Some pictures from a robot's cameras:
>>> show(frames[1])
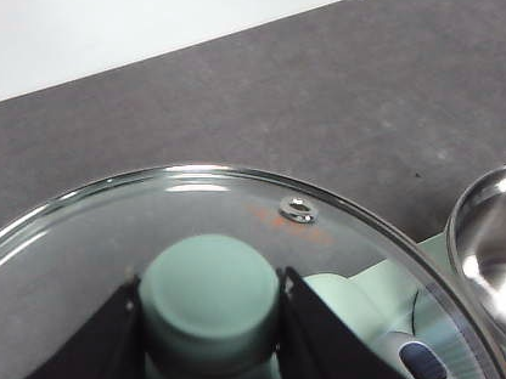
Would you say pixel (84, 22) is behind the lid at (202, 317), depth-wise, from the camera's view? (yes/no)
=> Yes.
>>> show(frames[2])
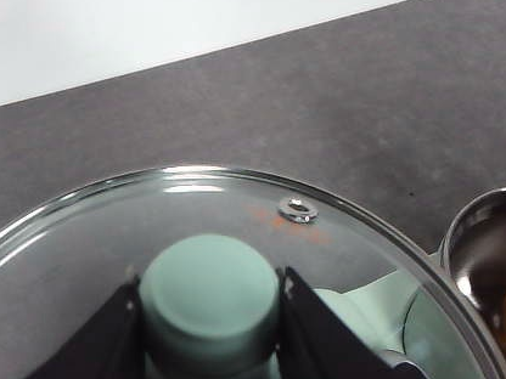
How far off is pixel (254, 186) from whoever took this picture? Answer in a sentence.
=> As far as I can tell, pixel (254, 186) is 0.183 m from the camera.
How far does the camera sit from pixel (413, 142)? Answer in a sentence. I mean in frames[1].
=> The estimated depth of pixel (413, 142) from the camera is 0.571 m.
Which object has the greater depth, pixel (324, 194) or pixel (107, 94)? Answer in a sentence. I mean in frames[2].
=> Of pixel (324, 194) and pixel (107, 94), the camera is farther from pixel (107, 94).
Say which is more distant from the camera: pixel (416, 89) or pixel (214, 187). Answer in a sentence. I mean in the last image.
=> Between pixel (214, 187) and pixel (416, 89), the one that lies farther from the camera is pixel (416, 89).
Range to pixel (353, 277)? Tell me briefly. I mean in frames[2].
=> The camera is separated from pixel (353, 277) by 0.164 m.
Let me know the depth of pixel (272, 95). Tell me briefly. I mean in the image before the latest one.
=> Pixel (272, 95) has a depth from the camera of 0.612 m.
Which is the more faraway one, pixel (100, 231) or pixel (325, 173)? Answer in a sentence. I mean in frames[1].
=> Of pixel (100, 231) and pixel (325, 173), the one sitting further away is pixel (325, 173).
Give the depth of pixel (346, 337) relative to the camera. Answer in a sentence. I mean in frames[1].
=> As far as I can tell, pixel (346, 337) is 0.092 m from the camera.
